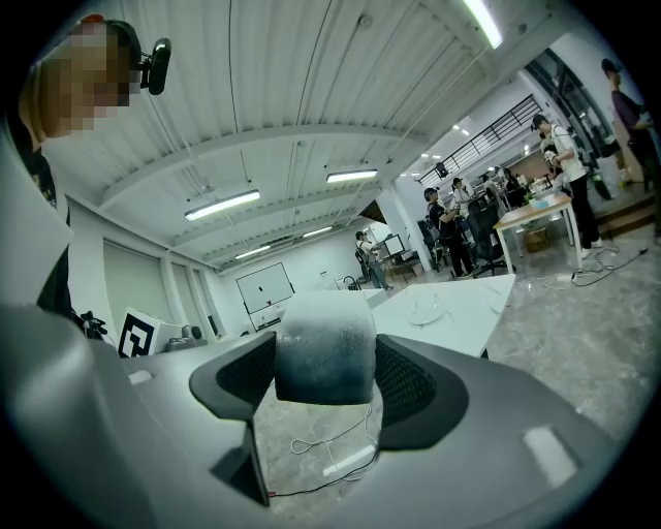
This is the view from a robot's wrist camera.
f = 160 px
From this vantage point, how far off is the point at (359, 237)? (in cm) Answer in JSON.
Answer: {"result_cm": 380.6}
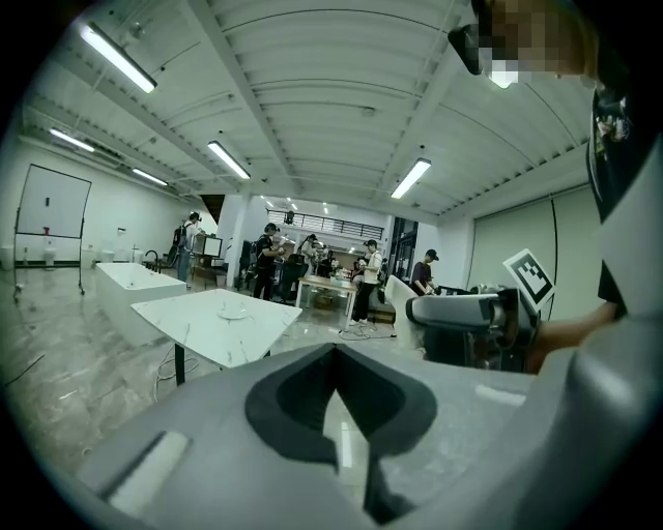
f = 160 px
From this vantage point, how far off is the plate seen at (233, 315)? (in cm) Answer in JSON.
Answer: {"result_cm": 69.4}
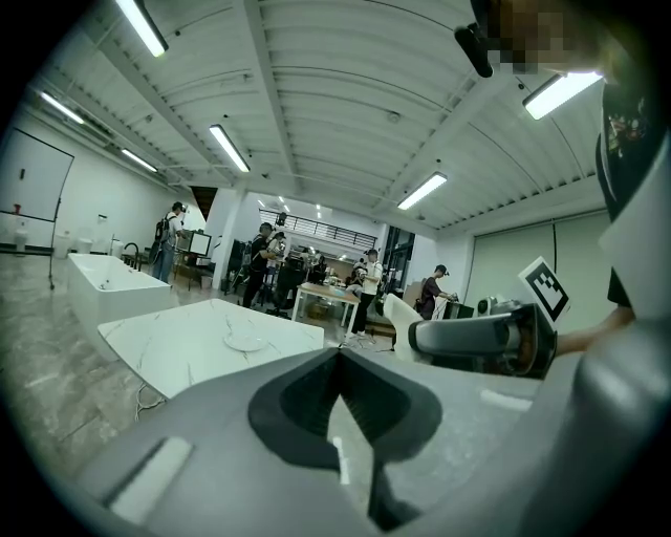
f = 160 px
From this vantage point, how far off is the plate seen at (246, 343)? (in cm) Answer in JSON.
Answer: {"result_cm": 50.2}
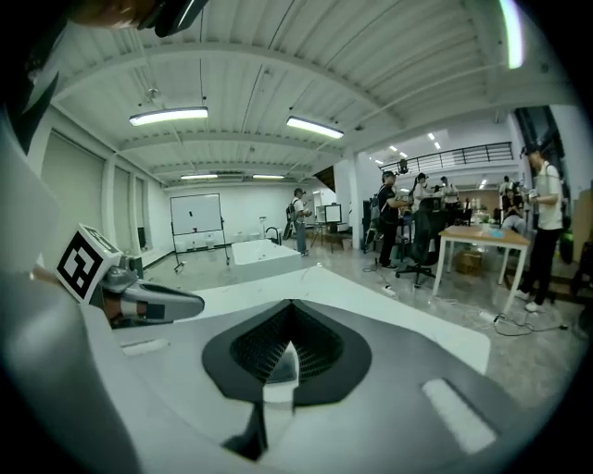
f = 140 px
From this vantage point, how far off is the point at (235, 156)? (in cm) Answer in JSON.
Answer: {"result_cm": 363.2}
